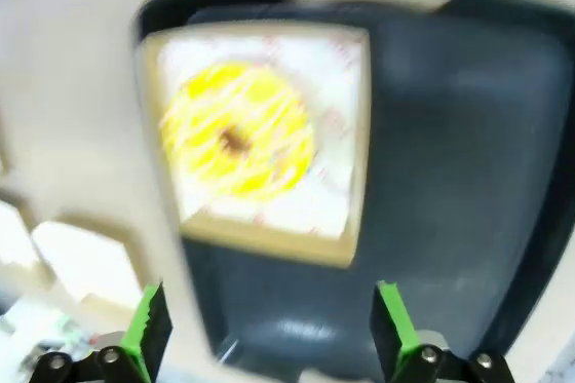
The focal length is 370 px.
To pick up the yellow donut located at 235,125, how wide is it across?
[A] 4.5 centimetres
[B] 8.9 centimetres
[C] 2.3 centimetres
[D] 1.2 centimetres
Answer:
B
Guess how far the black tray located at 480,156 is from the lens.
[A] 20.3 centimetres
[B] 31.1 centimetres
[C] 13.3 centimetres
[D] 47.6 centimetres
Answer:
A
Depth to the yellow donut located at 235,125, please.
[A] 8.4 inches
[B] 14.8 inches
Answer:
A
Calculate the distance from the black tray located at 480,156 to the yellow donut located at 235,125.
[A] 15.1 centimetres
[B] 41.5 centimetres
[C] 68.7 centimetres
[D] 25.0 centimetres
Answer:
A
